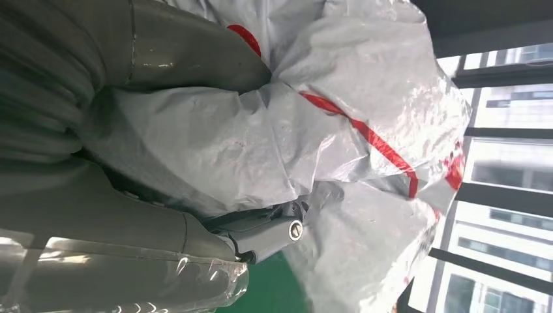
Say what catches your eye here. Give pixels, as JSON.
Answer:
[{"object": "crumpled package", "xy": [353, 130]}]

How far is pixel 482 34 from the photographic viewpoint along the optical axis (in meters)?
0.308

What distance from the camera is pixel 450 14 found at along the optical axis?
0.337 metres
